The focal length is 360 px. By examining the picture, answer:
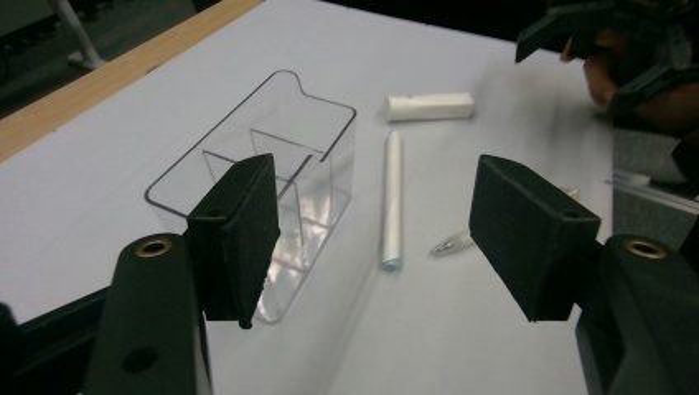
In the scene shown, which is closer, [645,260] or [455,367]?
[645,260]

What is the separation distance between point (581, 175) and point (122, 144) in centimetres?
43.4

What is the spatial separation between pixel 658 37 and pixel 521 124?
0.12 metres

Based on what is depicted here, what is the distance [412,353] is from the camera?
224mm

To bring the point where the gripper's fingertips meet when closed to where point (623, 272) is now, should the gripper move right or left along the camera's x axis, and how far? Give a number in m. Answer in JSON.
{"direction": "right", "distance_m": 0.039}

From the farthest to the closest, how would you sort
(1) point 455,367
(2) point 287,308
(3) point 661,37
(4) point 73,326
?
(3) point 661,37, (2) point 287,308, (1) point 455,367, (4) point 73,326

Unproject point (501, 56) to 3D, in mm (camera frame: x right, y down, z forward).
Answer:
(197, -183, 460)

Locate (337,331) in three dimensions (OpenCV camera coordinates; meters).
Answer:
(-0.008, 0.087, 0.232)

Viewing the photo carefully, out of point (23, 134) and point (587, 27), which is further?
point (23, 134)

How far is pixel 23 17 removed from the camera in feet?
4.42

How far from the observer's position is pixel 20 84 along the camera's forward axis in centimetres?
151.9

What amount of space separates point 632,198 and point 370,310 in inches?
53.86

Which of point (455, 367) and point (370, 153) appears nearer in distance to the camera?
point (455, 367)

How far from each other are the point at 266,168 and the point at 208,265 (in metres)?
0.03

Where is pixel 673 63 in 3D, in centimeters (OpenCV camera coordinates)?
(22.1, -9.2, 24.3)

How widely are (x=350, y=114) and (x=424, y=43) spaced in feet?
0.98

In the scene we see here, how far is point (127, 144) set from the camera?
0.34 meters

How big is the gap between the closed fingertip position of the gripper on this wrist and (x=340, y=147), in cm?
12.4

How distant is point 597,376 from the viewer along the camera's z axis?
0.07m

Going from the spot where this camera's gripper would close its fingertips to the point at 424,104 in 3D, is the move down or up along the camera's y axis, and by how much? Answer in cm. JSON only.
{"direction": "up", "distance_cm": 9.6}

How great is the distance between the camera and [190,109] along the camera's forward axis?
38.1 centimetres

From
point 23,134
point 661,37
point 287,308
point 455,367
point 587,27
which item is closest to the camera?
point 455,367

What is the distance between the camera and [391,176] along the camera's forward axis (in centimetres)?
30.6

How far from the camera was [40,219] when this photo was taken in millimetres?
285

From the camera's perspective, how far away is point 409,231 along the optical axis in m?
0.28

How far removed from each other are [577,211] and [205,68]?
0.45m

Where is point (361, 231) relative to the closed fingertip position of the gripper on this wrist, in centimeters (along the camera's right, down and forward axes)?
(0.0, 2.4, 17.2)
